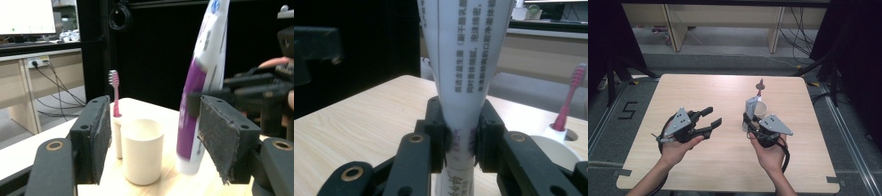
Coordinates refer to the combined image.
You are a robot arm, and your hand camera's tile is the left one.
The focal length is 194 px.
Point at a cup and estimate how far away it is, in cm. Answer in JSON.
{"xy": [142, 150], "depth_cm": 30.2}
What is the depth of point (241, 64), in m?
0.981
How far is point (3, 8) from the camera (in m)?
1.472
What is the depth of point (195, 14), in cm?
104.4
